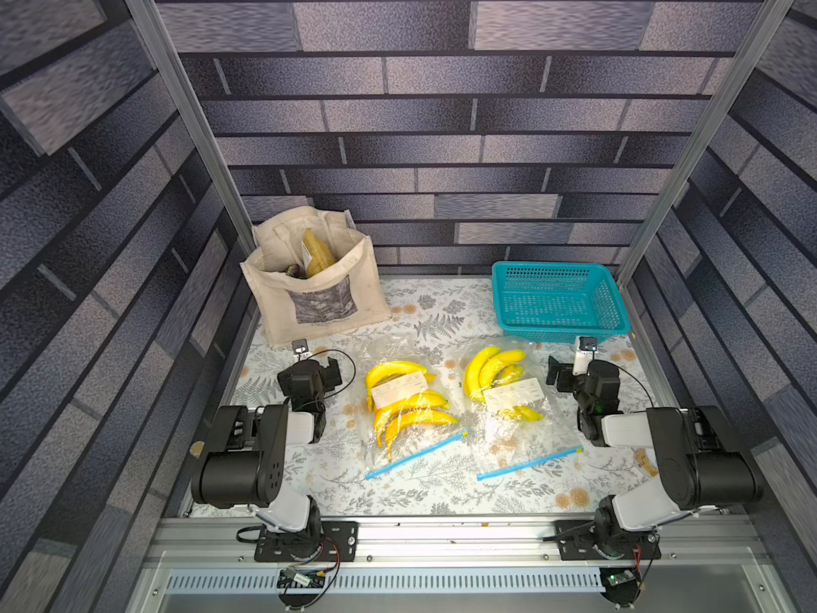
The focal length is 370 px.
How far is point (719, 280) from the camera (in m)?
0.856
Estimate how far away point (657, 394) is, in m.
0.996
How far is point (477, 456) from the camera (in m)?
0.866
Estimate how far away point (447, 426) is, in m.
0.892
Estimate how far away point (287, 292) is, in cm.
88.5
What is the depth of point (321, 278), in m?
0.849
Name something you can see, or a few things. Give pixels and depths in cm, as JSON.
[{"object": "aluminium front rail", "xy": [470, 542], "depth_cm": 77.2}, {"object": "teal plastic basket", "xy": [537, 303], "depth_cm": 117.0}, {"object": "beige canvas tote bag", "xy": [316, 275], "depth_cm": 84.6}, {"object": "yellow item in tote", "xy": [322, 255], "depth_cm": 95.7}]
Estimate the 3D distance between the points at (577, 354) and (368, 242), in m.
0.561
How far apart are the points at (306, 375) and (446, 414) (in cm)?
36.1
